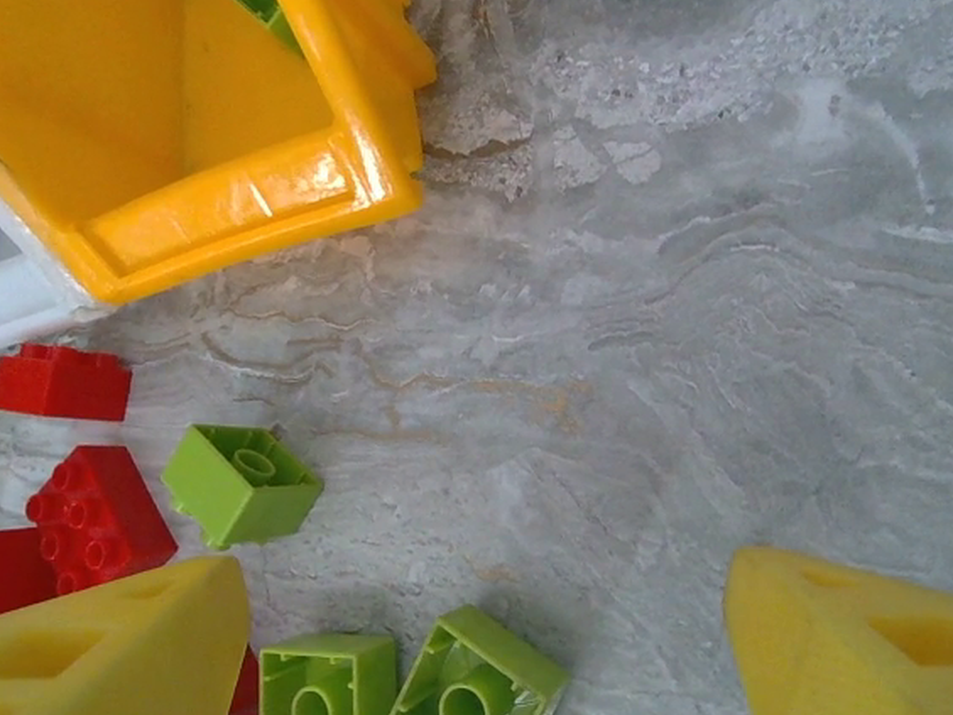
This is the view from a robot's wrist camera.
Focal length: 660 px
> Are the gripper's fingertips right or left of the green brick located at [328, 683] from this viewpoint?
right
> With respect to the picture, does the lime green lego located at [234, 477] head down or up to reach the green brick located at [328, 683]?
down
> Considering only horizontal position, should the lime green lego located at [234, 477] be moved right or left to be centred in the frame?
right
